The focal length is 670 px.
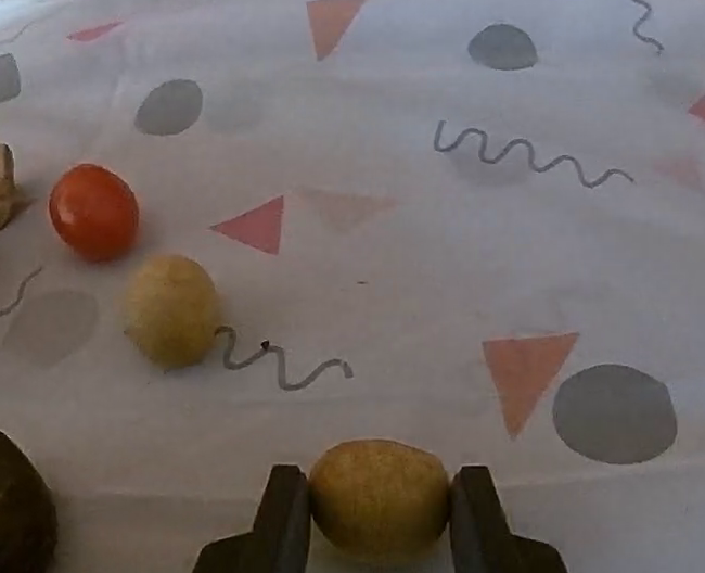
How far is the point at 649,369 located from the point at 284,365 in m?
0.090

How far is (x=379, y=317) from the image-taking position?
17.2 cm

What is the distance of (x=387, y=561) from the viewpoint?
115 mm

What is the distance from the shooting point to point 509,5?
25.9 cm

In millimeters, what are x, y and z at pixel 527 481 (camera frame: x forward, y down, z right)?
(134, 41, 37)

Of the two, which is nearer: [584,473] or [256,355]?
[584,473]

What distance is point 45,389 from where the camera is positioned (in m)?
0.163

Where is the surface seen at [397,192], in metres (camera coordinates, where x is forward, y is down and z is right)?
(0.209, -0.030, 0.014)

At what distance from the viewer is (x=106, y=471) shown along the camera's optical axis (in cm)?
14.4

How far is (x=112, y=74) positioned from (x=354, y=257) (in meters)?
0.157

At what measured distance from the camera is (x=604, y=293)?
171 millimetres

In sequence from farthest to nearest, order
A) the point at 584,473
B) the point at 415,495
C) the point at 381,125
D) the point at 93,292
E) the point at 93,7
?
1. the point at 93,7
2. the point at 381,125
3. the point at 93,292
4. the point at 584,473
5. the point at 415,495

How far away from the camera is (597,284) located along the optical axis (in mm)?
174

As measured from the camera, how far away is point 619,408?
14.5 centimetres

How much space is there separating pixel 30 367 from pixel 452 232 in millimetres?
126

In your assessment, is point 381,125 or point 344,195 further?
point 381,125

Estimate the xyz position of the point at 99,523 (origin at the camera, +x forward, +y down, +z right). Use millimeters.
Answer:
(134, 52, -56)

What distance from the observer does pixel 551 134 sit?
224 mm

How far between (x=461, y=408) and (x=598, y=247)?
69 mm

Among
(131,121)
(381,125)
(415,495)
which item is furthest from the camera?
(131,121)

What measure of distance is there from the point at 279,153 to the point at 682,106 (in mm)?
157

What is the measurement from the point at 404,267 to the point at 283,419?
5.7 cm

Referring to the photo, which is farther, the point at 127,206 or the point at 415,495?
the point at 127,206
